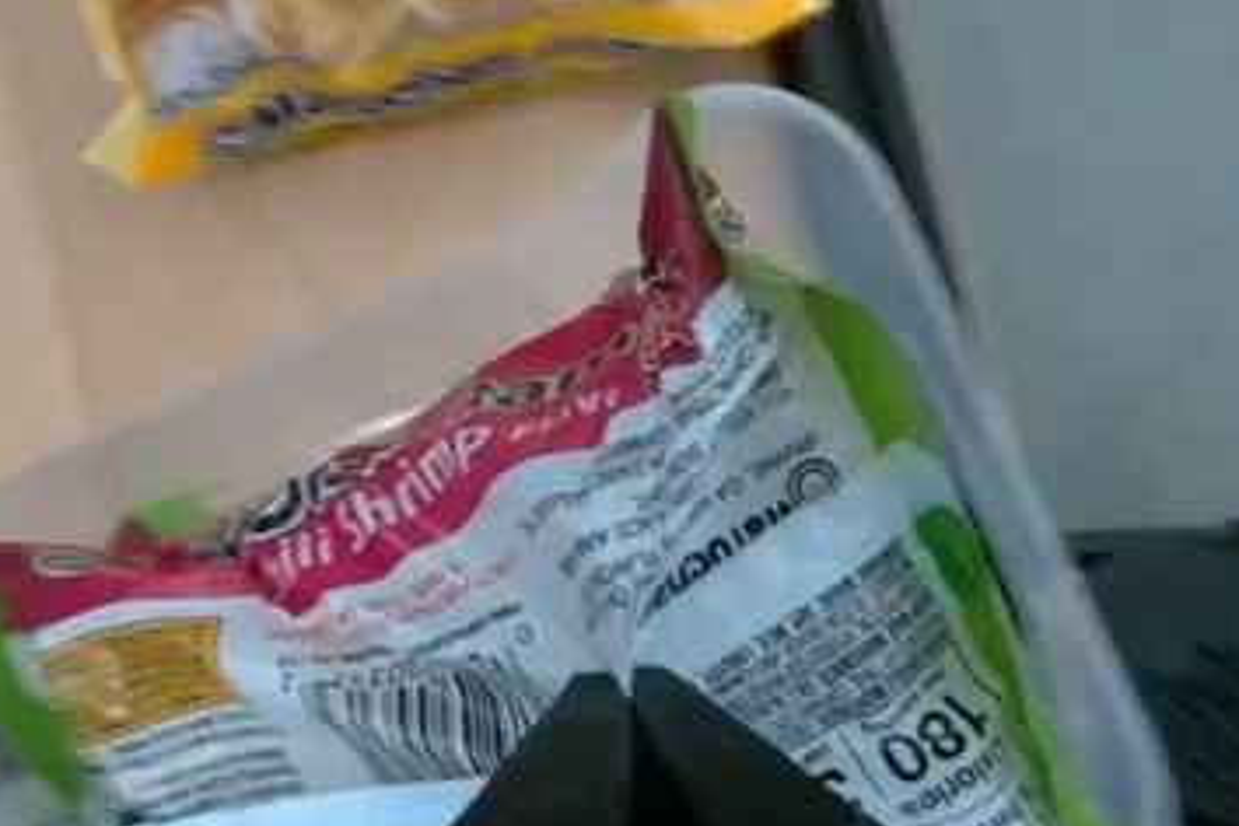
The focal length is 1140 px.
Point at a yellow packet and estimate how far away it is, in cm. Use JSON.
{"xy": [306, 8], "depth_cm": 20.5}
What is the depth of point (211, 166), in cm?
23.8
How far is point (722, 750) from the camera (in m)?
0.085
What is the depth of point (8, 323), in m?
0.236
